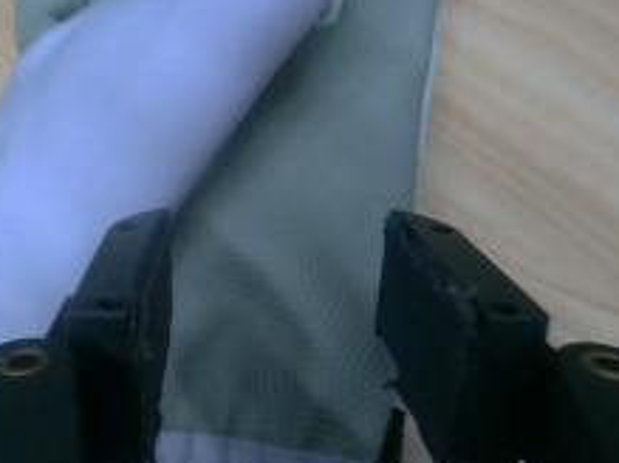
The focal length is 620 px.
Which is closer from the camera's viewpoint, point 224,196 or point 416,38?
point 224,196

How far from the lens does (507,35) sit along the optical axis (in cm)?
18.0

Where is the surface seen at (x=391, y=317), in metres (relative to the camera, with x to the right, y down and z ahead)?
(0.012, 0.013, 0.095)

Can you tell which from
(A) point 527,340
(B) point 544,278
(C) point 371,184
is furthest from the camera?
(B) point 544,278

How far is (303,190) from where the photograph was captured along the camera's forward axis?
4.26 inches

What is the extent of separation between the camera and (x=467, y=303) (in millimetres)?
76

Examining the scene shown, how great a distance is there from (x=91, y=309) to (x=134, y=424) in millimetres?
15

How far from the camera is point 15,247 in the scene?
3.49 inches

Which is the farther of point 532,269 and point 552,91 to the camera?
point 552,91

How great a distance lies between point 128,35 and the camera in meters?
0.099

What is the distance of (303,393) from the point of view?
91 millimetres

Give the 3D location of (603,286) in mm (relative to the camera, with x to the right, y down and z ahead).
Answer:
(67, 13, 154)

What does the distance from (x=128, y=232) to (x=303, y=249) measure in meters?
0.029

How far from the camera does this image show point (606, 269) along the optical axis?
15.6cm

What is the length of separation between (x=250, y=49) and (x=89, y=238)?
4.0 centimetres

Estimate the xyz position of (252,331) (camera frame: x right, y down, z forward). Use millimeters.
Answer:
(-9, 15, 94)

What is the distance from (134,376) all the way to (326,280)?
0.127ft

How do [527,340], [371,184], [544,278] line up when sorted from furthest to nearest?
[544,278], [371,184], [527,340]

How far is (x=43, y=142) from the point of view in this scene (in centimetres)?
9.4

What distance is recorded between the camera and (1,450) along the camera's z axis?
0.051 meters

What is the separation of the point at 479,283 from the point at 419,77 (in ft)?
0.260

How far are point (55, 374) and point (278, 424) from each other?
37 millimetres

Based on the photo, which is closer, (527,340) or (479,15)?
(527,340)
